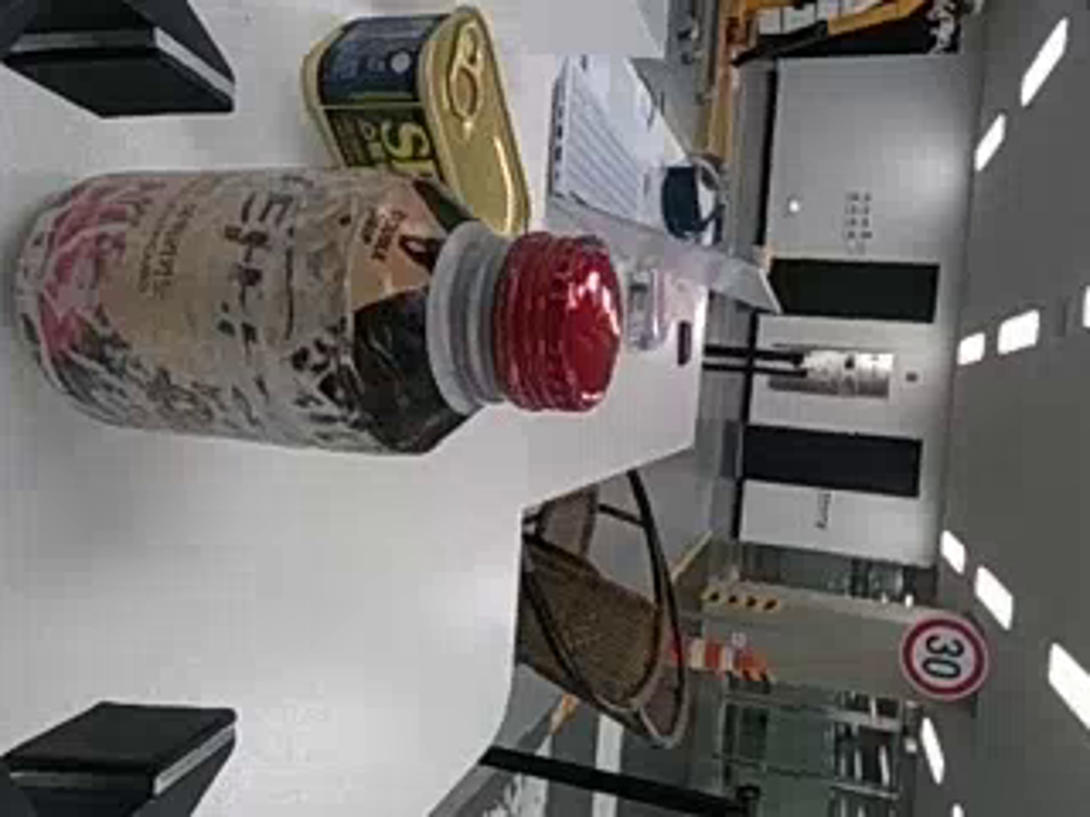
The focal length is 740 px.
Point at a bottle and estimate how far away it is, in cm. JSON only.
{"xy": [287, 308], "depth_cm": 14.3}
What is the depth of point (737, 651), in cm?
469.3
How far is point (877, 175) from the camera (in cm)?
766.5
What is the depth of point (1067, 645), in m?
4.326
